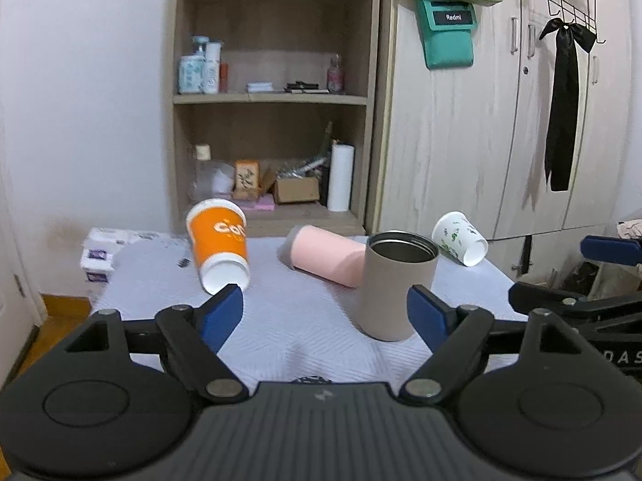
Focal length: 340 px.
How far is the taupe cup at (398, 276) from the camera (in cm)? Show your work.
Physical size ~ 12.3 cm
Edge pixels: (389, 341), (405, 232)
Apparent size = sqrt((405 - 389)**2 + (341 - 232)**2) = 110 px
Depth = focal length * physical size / apparent size = 340 * 12.3 / 110 = 38.0 cm
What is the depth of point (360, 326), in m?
0.371
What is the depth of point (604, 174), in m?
0.991
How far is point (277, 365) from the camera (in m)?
0.305
